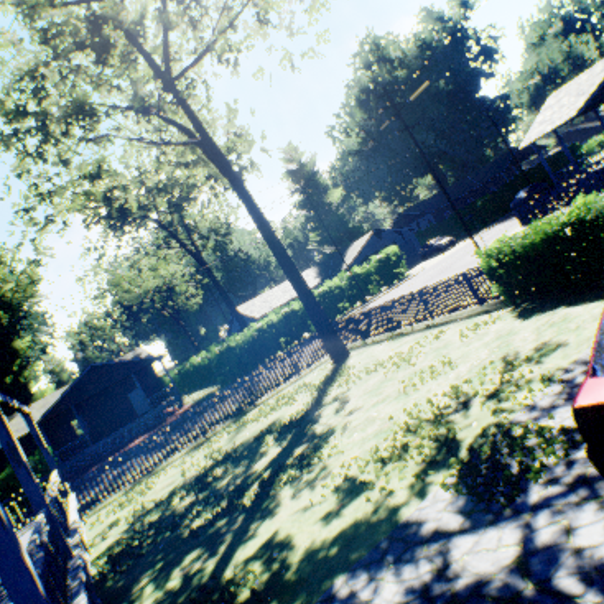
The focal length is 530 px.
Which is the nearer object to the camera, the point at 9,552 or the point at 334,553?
the point at 9,552

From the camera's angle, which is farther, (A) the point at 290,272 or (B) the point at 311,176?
(B) the point at 311,176

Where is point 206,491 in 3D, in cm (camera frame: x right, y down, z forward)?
(-243, 474, 1386)

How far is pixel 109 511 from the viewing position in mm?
18517

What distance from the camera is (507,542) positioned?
542 centimetres

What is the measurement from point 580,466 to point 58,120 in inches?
876

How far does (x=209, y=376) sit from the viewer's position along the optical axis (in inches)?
2142

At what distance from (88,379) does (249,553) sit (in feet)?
123

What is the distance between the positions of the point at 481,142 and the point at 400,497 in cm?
7581

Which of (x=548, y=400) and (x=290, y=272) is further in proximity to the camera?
(x=290, y=272)

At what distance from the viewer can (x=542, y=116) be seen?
33.5 metres

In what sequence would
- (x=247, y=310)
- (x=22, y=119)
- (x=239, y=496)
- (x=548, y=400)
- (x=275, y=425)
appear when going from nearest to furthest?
(x=548, y=400) < (x=239, y=496) < (x=275, y=425) < (x=22, y=119) < (x=247, y=310)

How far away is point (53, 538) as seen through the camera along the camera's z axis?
8.93m

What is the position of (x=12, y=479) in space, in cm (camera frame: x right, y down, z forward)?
(-1765, 1066, 3315)

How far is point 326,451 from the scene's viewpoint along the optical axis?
37.6 ft

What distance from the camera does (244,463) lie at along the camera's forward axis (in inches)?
570

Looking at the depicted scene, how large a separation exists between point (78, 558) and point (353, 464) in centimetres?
498

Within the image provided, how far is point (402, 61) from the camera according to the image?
252 feet

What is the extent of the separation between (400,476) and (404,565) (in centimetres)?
211

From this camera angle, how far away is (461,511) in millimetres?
6409

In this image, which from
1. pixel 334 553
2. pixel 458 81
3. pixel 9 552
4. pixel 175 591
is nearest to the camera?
pixel 9 552

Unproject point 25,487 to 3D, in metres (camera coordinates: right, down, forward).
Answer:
(-4.89, 3.24, 9.63)

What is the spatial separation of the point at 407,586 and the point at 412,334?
1370cm
